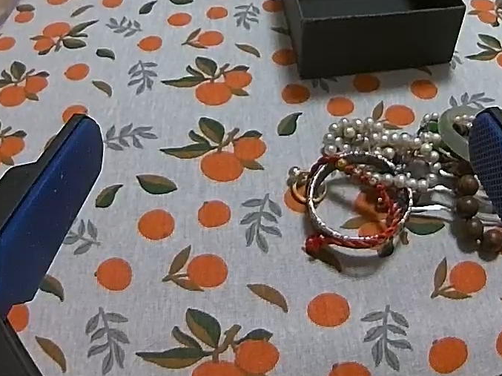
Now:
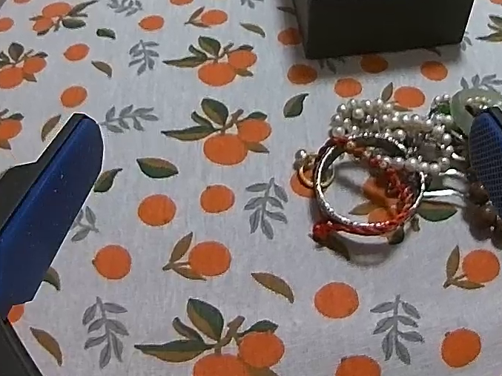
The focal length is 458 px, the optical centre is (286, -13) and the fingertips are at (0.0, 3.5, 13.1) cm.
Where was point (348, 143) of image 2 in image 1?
[340, 161]
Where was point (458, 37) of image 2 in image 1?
[448, 56]
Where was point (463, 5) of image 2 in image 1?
[453, 25]
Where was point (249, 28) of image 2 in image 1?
[244, 49]
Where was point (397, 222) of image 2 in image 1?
[387, 236]
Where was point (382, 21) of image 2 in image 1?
[373, 41]
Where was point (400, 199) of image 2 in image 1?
[390, 214]
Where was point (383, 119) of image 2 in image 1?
[373, 138]
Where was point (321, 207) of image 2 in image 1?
[313, 221]
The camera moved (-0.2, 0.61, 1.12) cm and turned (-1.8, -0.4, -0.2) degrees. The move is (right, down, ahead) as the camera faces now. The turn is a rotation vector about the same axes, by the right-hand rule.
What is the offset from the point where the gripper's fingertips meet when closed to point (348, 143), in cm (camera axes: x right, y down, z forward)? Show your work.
Same point in image 1: (340, 161)
Lens distortion: too large to triangulate
Depth ≈ 24.9 cm
Right of the camera ≈ 3.5 cm
Down from the camera ≈ 8.9 cm
From the fingertips = (right, down, depth) - fingertips = (3.5, 8.9, 24.9) - (0.0, 3.5, 13.1) = (3.5, 5.4, 11.8) cm
Would the fingertips close on that exact spot? no
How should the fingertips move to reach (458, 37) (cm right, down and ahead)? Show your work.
Same point in image 1: (448, 56)
Lens distortion: small
Without the rotation = (448, 56) rotated by (1.8, 0.4, 0.2) degrees = (451, 42)
Disparity in x = 451 - 458 = -7 px, too small to triangulate
Depth ≈ 34.0 cm
Right of the camera ≈ 13.5 cm
Down from the camera ≈ 3.9 cm
From the fingertips = (right, down, depth) - fingertips = (13.5, 3.9, 34.0) - (0.0, 3.5, 13.1) = (13.5, 0.4, 20.9) cm
Would the fingertips close on that exact spot? no
